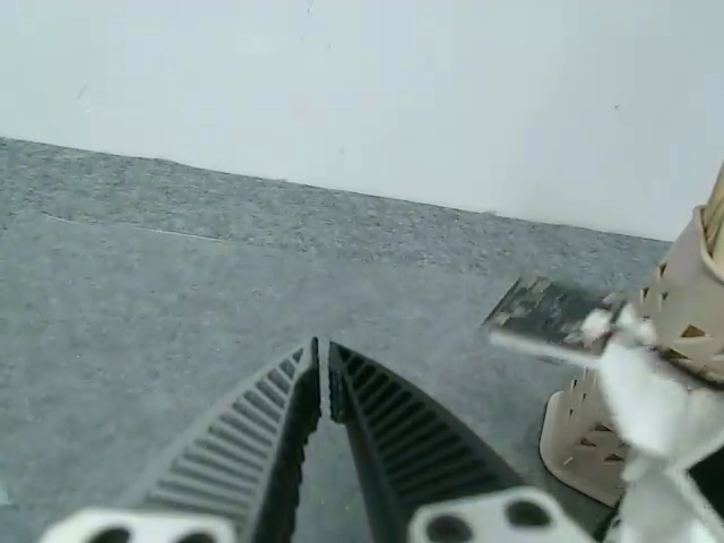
> what is distance of the spot at pixel column 651, row 103 to the camera
Use meters.
0.470
> Compute the norm of the vector from the spot at pixel column 651, row 103 to the spot at pixel column 25, row 439. Use meters.
0.539
> Estimate the distance between the camera and the spot at pixel column 216, row 191. Use meters.
0.449
> Estimate the real-world distance between the spot at pixel column 543, row 145 and the spot at pixel column 131, row 505. Use meters.
0.487
> Camera-to-spot at pixel column 543, row 145 range in meters?
0.489
> how far away is the spot at pixel column 131, row 505 from the camera in this shot
Use meters.
0.077
> So how far away from us is the spot at pixel column 25, row 439 in this picture in meters?
0.252
